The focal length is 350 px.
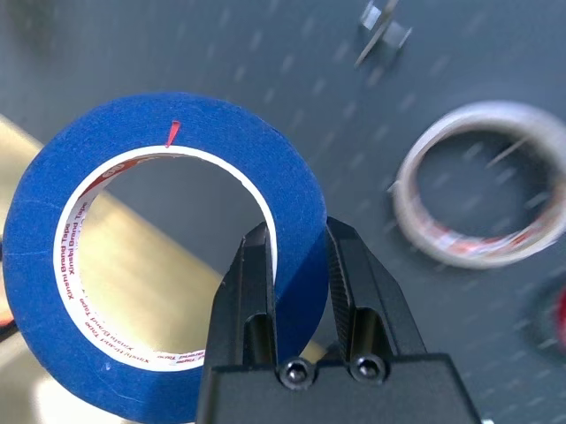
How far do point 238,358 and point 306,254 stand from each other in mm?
53

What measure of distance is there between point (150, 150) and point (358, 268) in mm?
76

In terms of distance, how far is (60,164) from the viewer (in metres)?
0.114

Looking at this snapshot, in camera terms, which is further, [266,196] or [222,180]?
[222,180]

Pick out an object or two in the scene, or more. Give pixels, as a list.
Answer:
- blue tape ring [221,133]

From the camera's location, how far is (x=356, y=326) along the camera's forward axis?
0.085 meters

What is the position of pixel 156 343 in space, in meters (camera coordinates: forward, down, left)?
(0.296, 0.113, 0.104)

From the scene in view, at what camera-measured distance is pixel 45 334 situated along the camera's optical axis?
0.117 metres

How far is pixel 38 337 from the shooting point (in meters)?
0.116

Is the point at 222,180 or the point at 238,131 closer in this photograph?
the point at 238,131

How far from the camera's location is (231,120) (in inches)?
4.47

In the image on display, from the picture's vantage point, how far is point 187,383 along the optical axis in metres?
0.121

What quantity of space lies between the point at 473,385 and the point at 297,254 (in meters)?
0.369

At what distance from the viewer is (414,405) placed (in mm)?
58

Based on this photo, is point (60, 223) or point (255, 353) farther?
point (60, 223)

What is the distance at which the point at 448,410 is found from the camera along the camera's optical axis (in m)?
0.057

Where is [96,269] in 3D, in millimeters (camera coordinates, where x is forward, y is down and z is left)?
(309, 52, 162)
